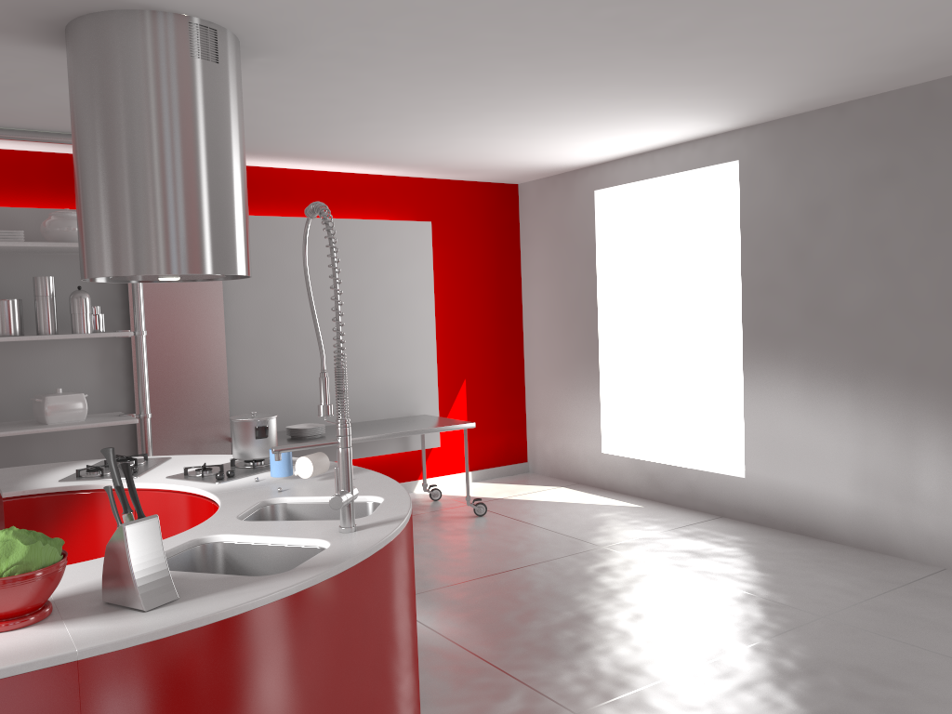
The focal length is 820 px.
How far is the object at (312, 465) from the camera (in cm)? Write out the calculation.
Opposite edges: (293, 470), (329, 461)
Actual size: about 13.4 cm
Size in pixels = sqrt((329 - 293)^2 + (470 - 461)^2) = 37 px
Depth = focal length * actual size / size in pixels = 820 * 13.4 / 37 = 297.0 cm
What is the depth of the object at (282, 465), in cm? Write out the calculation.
Opposite edges: (281, 452), (281, 477)
Actual size: about 9.2 cm
Size in pixels = 477 - 452 = 25 px
Depth = focal length * actual size / size in pixels = 820 * 9.2 / 25 = 301.8 cm
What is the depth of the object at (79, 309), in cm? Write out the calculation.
Opposite edges: (79, 285), (82, 334)
Actual size: about 27.6 cm
Size in pixels = sqrt((82 - 79)^2 + (334 - 285)^2) = 49 px
Depth = focal length * actual size / size in pixels = 820 * 27.6 / 49 = 461.9 cm
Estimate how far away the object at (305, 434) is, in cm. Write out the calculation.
Opposite edges: (286, 433), (325, 433)
Actual size: about 25.9 cm
Size in pixels = 325 - 286 = 39 px
Depth = focal length * actual size / size in pixels = 820 * 25.9 / 39 = 544.6 cm
